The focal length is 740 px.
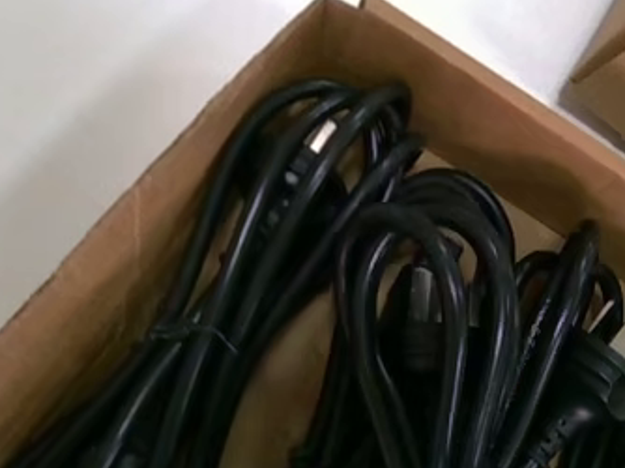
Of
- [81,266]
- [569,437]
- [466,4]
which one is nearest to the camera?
[81,266]

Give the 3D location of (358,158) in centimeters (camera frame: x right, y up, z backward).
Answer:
(1.6, 2.5, -24.4)

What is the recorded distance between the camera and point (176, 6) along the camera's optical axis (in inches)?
10.93

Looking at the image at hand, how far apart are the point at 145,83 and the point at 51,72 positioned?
0.103ft

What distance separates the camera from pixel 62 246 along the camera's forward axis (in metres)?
0.247

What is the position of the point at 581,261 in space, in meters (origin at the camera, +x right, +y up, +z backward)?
(0.086, -0.009, -0.227)

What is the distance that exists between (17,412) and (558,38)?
24.3cm

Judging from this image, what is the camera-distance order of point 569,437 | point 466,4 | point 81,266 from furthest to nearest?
point 466,4, point 569,437, point 81,266

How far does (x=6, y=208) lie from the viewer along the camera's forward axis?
0.816ft

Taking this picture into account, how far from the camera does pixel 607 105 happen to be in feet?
0.886

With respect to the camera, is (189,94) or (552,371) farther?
(189,94)

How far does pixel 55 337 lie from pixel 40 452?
0.032m

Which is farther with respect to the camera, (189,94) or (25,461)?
(189,94)

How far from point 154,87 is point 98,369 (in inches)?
3.97

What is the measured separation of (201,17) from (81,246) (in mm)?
116

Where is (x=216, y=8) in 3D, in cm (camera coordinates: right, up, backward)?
(-3.6, 8.5, -28.0)

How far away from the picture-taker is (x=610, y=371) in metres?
0.218

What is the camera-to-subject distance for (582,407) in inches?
8.58

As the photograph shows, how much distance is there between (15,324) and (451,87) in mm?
143

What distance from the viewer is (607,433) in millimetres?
226

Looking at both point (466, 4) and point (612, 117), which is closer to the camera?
point (612, 117)

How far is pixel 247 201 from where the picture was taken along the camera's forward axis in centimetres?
22.1

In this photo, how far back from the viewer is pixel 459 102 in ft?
0.771
